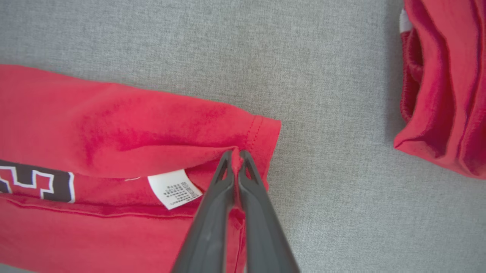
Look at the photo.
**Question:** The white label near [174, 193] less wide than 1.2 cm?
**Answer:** no

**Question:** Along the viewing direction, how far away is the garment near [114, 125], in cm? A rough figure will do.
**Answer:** About 12 cm.

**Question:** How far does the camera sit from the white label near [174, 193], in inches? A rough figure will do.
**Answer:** It's roughly 5 in from the lens.

